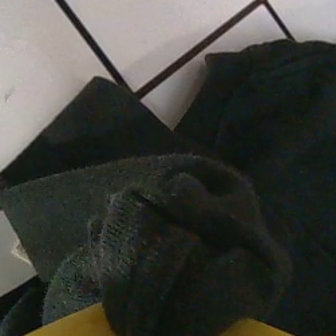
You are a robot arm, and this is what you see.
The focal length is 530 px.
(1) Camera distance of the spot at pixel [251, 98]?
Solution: Roughly 0.240 m.
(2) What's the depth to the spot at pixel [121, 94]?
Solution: About 0.207 m.
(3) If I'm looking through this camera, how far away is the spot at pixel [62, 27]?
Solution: About 0.212 m.
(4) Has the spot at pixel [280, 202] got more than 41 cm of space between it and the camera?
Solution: No
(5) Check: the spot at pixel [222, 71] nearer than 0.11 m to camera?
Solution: No
